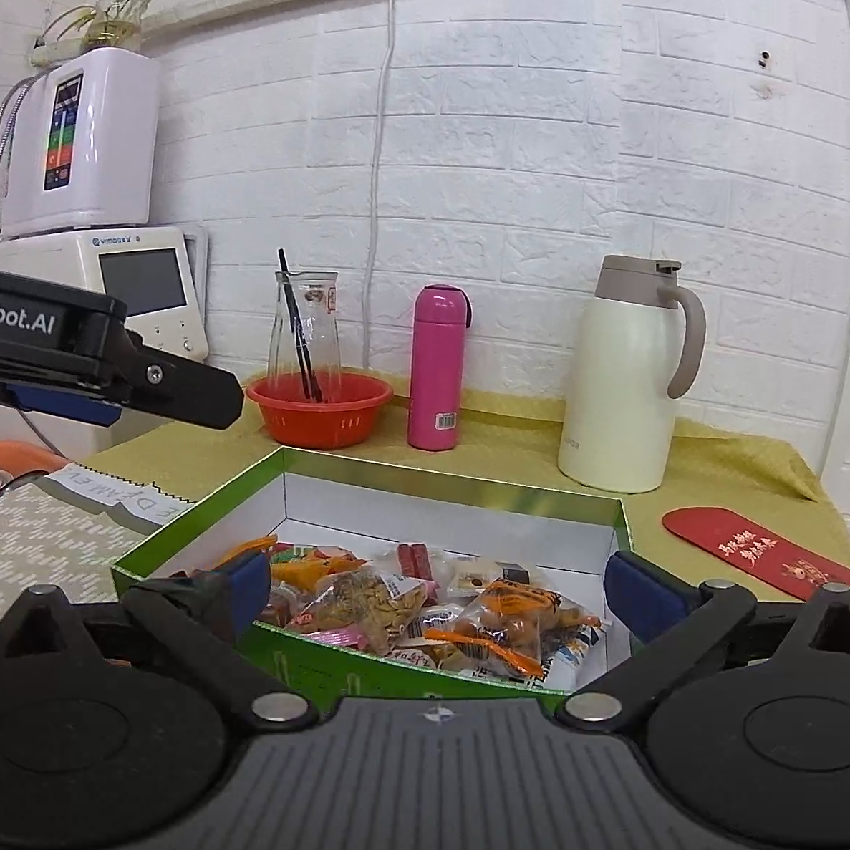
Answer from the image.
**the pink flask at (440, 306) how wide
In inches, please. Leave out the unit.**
2.4

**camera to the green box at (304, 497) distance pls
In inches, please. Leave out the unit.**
17.5

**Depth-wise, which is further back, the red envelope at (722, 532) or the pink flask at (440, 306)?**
pink flask

